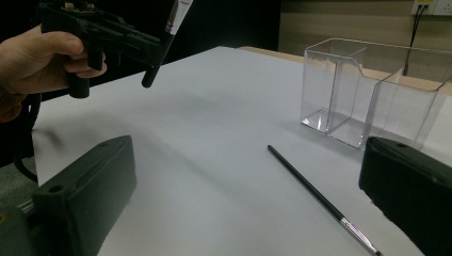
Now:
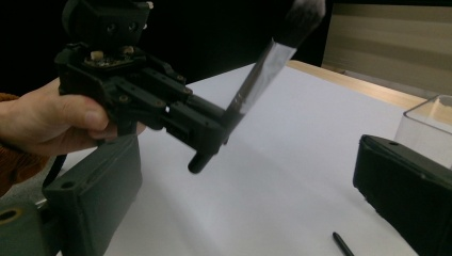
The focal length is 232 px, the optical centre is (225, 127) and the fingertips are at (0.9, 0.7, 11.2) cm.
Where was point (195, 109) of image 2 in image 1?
[143, 38]
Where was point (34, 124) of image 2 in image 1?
[21, 57]
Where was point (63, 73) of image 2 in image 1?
[46, 15]
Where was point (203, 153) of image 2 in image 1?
[151, 65]
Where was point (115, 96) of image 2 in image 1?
[89, 28]
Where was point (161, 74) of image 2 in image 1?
[116, 22]
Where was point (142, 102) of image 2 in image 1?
[107, 33]
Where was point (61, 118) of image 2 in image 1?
[47, 47]
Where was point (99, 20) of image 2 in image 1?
out of view
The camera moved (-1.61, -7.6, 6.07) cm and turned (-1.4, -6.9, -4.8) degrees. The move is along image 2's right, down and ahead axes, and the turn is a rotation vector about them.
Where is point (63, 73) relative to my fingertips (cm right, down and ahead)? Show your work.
Match in image 1: (46, 15)
Lens distortion: small
Corrected for the turn = (46, 15) rotated by (1.4, 6.9, 4.8) degrees = (94, 4)
Parallax in y = 4 - 73 = -69 px
Pixels from centre = 4 - 127 = -123 px
Depth = (focal length * move down - pixels from centre * move ahead) / parallax = (232 * (-7.6) - (-123) * 6.07) / (-69) = (-1763.2 - (-746.61)) / (-69) = -1016.59 / (-69) = 14.7 cm
Right of the camera = (x - centre x) * depth / focal length = (63 - 225) * 14.7 / 232 = -10.3 cm
Down from the camera = (y - centre y) * depth / focal length = (73 - 127) * 14.7 / 232 = -3.4 cm
Offset = (right, down, depth) - fingertips = (-10.3, -3.4, 14.7) - (0.9, 0.7, 11.2) = (-11.2, -4.1, 3.5) cm
Between the fingers? no
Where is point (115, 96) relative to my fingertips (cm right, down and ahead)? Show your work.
Match in image 1: (89, 28)
Lens distortion: small
Corrected for the turn = (89, 28) rotated by (1.4, 6.9, 4.8) degrees = (131, 18)
Parallax in y = 18 - 96 = -78 px
Pixels from centre = 18 - 127 = -109 px
Depth = (focal length * move down - pixels from centre * move ahead) / parallax = (232 * (-7.6) - (-109) * 6.07) / (-78) = (-1763.2 - (-661.63)) / (-78) = -1101.57 / (-78) = 14.1 cm
Right of the camera = (x - centre x) * depth / focal length = (115 - 225) * 14.1 / 232 = -6.7 cm
Down from the camera = (y - centre y) * depth / focal length = (96 - 127) * 14.1 / 232 = -1.9 cm
Offset = (right, down, depth) - fingertips = (-6.7, -1.9, 14.1) - (0.9, 0.7, 11.2) = (-7.6, -2.6, 2.9) cm
Between the fingers? no
